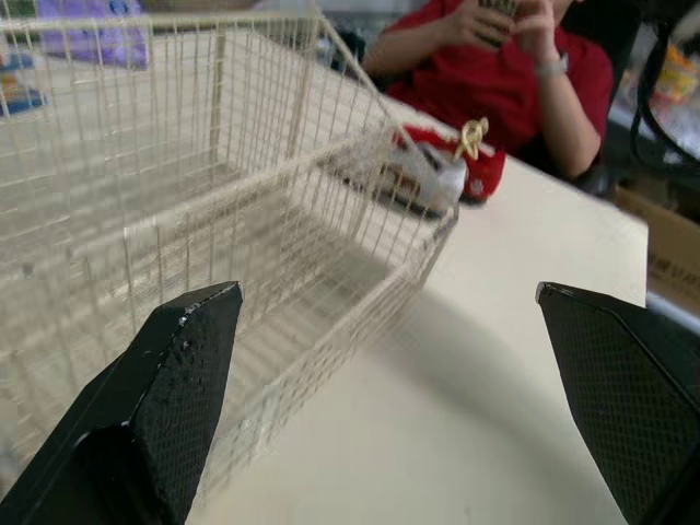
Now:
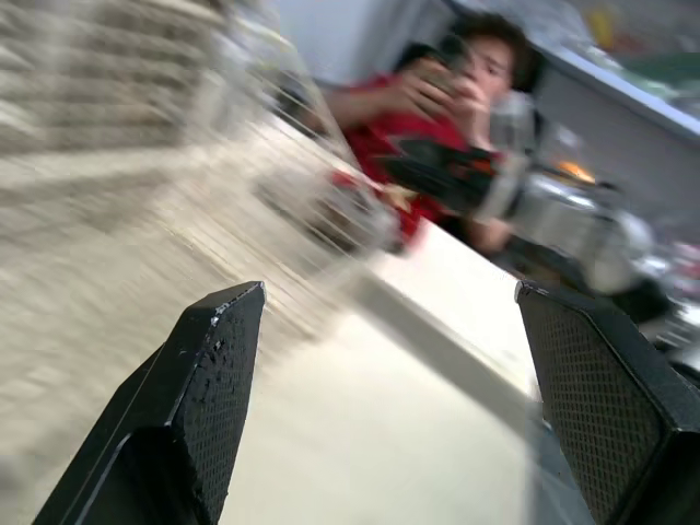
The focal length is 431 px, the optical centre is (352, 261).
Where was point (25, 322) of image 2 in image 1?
hidden
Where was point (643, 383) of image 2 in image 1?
on the gripper
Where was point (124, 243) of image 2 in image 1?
[198, 247]
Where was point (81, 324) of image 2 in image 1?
hidden
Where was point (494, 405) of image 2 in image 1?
hidden
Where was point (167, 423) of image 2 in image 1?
on the gripper
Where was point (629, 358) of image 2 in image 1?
on the gripper
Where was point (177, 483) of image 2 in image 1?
on the gripper
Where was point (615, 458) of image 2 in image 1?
on the gripper
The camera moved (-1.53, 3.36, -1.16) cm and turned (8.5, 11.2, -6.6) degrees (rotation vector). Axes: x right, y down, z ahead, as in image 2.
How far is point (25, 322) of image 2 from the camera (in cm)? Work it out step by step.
Same point in image 1: hidden, so can't triangulate
Depth by eye: about 23.6 cm
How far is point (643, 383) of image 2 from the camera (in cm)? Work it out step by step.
Same point in image 1: it moves with the camera, so can't triangulate
Depth by eye: about 6.1 cm
